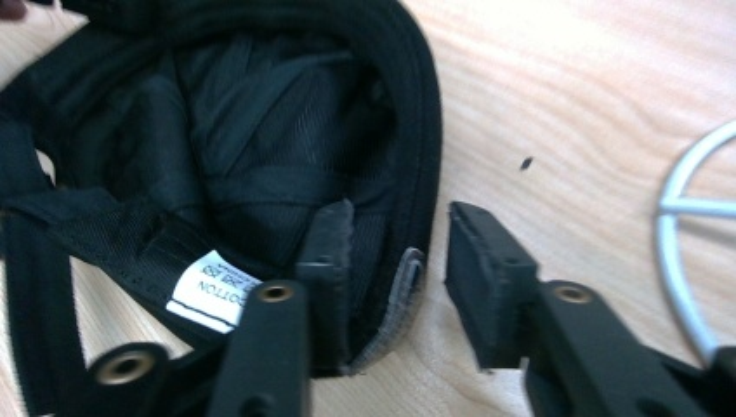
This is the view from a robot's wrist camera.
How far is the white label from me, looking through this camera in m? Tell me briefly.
The white label sits about 0.101 metres away.
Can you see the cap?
Yes.
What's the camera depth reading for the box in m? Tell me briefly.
I can't spot any box.
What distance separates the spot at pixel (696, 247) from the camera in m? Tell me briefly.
0.128 metres from the camera.
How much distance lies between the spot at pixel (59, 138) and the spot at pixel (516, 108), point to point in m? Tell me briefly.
Estimated: 0.224 metres.
